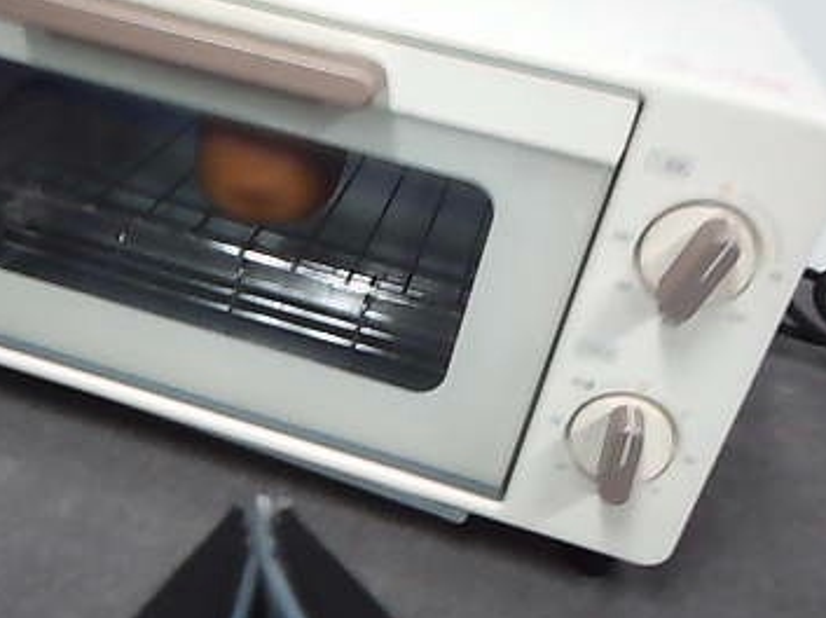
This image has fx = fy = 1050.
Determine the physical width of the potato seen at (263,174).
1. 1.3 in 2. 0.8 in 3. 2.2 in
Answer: 1. 1.3 in
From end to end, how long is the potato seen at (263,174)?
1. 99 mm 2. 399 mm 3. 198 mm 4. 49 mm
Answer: 4. 49 mm
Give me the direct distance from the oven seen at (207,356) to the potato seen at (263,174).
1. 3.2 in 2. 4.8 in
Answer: 1. 3.2 in
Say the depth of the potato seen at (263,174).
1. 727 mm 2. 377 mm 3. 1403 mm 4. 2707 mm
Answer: 2. 377 mm
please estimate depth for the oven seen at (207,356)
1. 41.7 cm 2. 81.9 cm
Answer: 1. 41.7 cm
